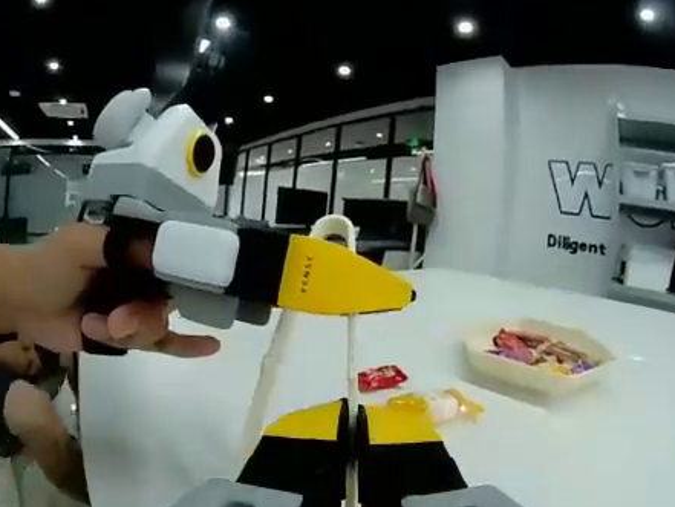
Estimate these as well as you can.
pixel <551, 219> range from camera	225 cm.
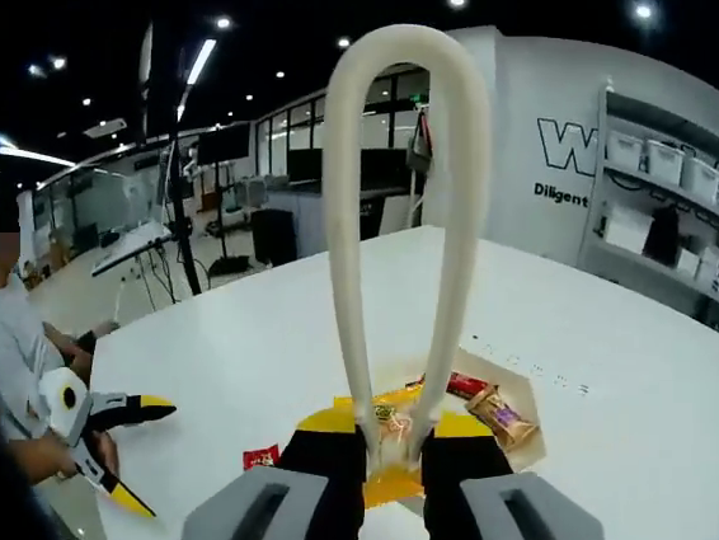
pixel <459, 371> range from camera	32 cm.
